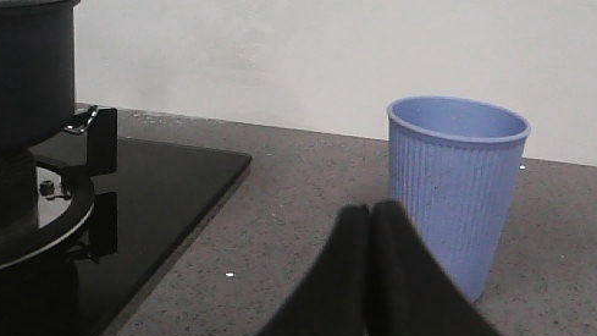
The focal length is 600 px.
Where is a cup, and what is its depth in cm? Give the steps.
Location: (457, 191)
Edges: (389, 179), (508, 210)
Span in the image = sqrt((508 - 389)^2 + (210 - 179)^2) = 123 px
True span ≈ 6.8 cm
Depth = focal length * true span / span in the image = 600 * 6.8 / 123 = 33.2 cm
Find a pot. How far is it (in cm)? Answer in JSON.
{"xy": [27, 66], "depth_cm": 33.0}
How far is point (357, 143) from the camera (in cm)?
58.7
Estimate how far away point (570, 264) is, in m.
0.403
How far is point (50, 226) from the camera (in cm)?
36.6
